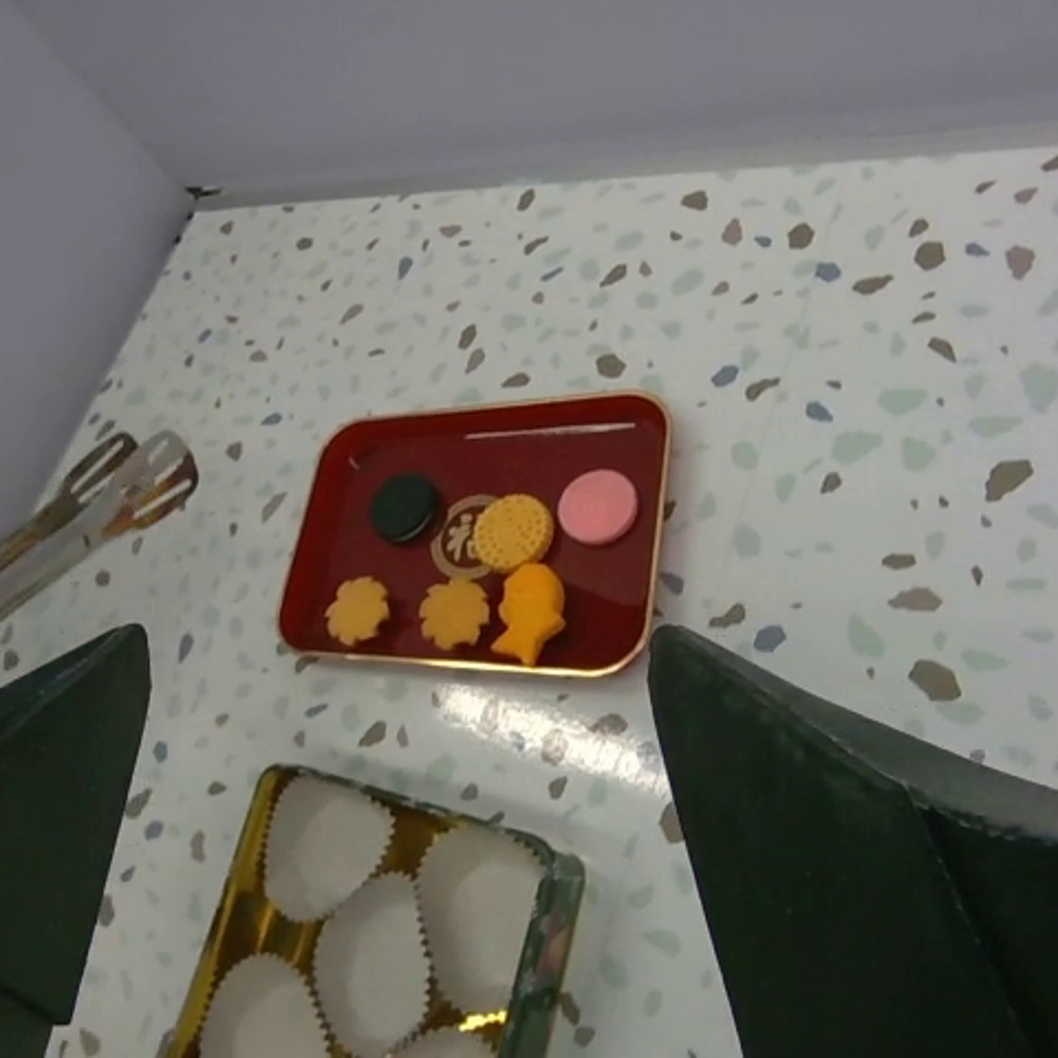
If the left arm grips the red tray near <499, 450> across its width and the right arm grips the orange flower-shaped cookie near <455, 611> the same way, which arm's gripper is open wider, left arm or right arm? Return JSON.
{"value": "left arm"}
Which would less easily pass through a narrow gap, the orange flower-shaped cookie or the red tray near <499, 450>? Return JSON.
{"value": "the red tray"}
